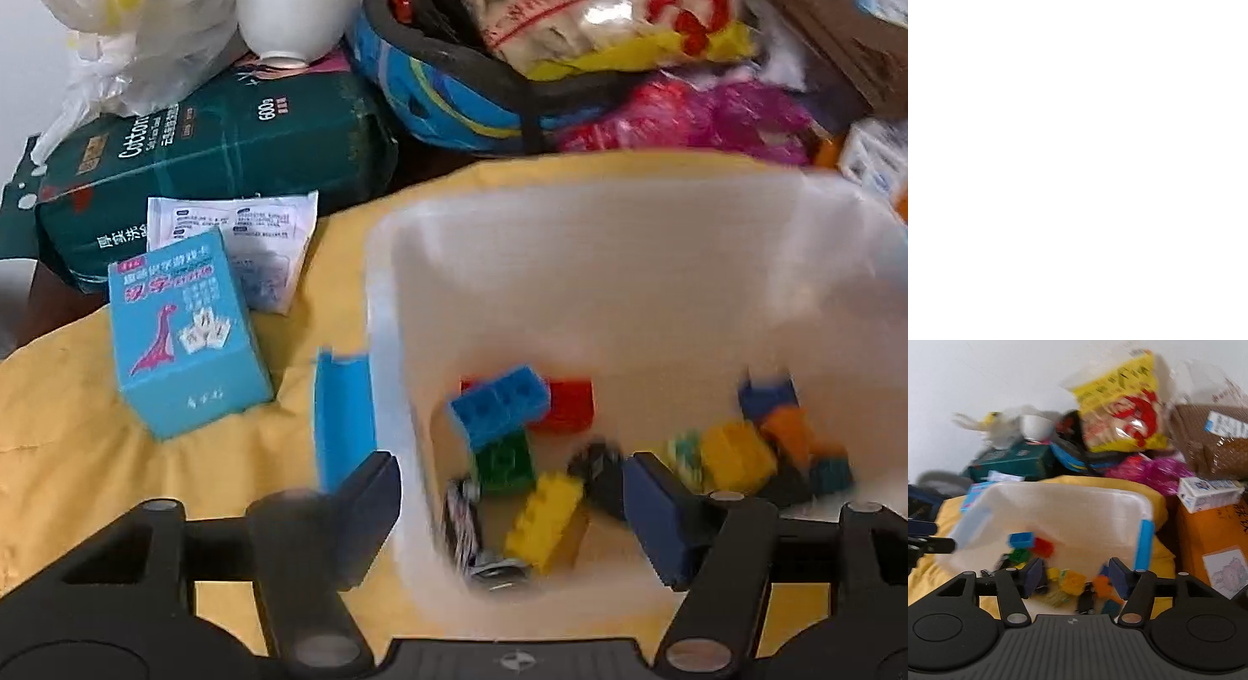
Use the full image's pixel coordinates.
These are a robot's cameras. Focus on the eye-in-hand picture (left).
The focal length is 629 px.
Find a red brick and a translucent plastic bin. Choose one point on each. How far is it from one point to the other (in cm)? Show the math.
Red brick: at (568, 404), depth: about 34.6 cm
Translucent plastic bin: at (680, 266), depth: about 33.0 cm
Difference across the image: about 9.7 cm
Depth difference = 34.6 - 33.0 = 1.6 cm
Distance = sqrt(difference across the image^2 + depth difference^2) = sqrt(9.7^2 + 1.6^2) = 9.8 cm
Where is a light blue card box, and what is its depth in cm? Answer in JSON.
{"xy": [187, 340], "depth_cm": 31.0}
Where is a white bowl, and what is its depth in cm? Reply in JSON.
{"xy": [297, 12], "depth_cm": 41.1}
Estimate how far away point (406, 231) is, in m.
0.27
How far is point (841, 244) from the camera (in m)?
0.32
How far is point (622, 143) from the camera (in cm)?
48.1
